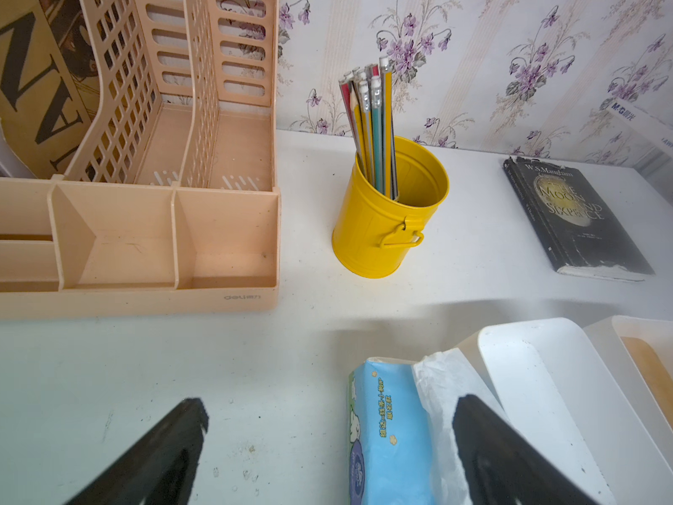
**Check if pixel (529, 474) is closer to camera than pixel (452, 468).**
Yes

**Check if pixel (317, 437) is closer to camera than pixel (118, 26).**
Yes

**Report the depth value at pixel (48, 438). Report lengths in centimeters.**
19.9 centimetres

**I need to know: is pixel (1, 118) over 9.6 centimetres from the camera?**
Yes

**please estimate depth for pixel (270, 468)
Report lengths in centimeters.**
21.7 centimetres

